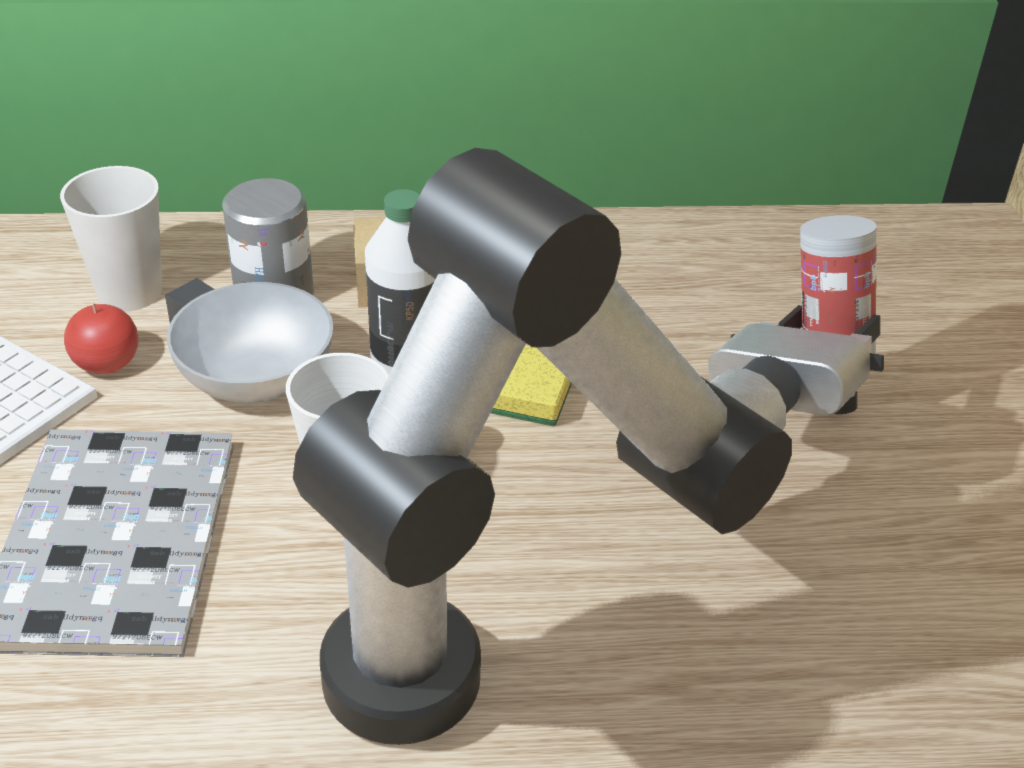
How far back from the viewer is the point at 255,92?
148.2 centimetres

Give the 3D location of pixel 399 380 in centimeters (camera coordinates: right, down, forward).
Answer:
(-6.4, -0.2, 74.8)

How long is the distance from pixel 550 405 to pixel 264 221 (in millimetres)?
299

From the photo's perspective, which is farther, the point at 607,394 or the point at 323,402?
the point at 323,402

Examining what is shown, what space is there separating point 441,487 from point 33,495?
16.97 inches

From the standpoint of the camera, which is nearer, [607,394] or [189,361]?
[607,394]

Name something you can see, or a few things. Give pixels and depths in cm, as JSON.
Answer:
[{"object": "bowl", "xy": [248, 339], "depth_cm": 117.7}, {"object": "cup", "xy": [119, 237], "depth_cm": 115.3}]

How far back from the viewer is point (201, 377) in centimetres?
107.1

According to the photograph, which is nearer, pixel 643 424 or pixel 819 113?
pixel 643 424

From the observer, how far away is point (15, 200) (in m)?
1.552

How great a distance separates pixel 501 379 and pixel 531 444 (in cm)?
34.8

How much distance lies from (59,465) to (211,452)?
4.67 inches

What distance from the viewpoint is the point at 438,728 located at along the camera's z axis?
864 mm

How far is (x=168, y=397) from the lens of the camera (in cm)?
112.6

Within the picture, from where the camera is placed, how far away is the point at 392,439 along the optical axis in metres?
0.747

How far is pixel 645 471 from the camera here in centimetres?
91.3

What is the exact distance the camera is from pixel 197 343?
115.2 cm

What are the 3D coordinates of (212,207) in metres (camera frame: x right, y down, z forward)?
(-0.361, -0.213, 1.576)
